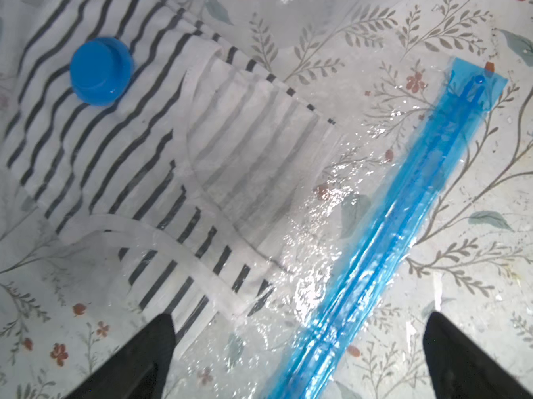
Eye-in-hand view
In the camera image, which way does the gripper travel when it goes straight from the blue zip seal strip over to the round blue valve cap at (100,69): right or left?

Left.

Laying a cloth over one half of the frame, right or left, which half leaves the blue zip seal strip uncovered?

Left.

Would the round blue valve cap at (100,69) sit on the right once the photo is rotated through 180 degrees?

Yes.

